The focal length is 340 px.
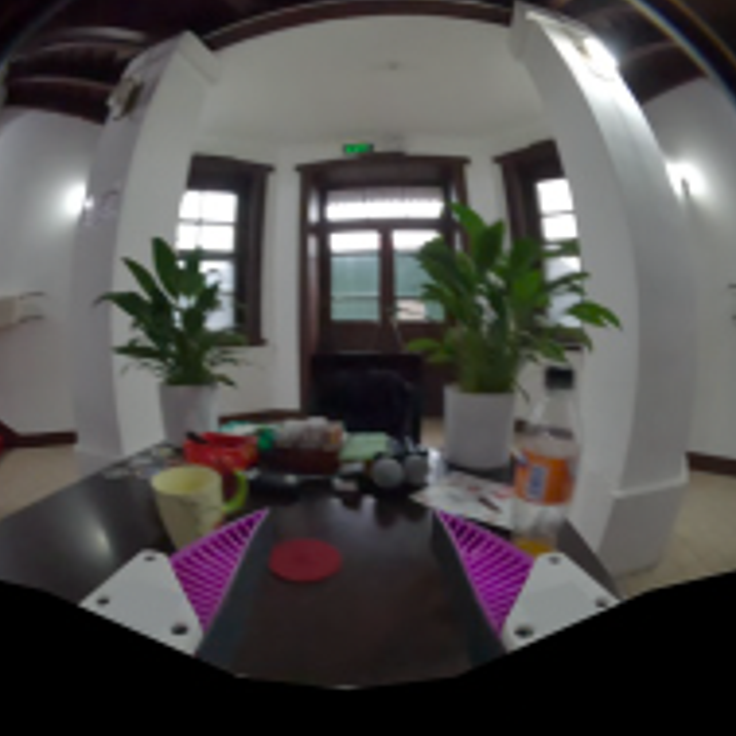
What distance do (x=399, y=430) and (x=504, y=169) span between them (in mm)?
3303

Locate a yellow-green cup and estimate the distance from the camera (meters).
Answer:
[188,500], 0.331 meters

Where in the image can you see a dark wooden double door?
(383,266)

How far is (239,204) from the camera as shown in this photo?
3528 millimetres

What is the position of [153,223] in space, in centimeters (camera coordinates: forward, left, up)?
(132.7, 104.7, 73.1)

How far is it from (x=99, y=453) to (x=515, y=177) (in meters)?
4.151

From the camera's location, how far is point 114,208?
1101 millimetres

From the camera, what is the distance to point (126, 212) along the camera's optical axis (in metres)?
1.136

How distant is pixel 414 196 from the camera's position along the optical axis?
145.32 inches

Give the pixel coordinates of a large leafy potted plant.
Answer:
(181, 329)

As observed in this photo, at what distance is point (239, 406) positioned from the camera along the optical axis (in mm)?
3453

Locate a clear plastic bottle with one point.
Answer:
[543, 469]

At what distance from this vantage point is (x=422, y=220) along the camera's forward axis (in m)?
3.689

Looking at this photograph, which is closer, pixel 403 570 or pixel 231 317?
pixel 403 570

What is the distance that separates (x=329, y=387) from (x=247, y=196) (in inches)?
133.94

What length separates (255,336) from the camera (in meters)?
3.608

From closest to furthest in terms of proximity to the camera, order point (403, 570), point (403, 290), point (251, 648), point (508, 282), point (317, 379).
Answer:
1. point (251, 648)
2. point (403, 570)
3. point (508, 282)
4. point (317, 379)
5. point (403, 290)

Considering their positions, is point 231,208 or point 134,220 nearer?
point 134,220

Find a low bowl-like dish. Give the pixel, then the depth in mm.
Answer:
(297,445), 695 mm

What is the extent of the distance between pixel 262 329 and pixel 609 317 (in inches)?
137.60

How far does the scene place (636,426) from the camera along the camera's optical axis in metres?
0.909

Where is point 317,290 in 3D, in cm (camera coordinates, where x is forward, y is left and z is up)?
(367.4, 55.3, 86.6)
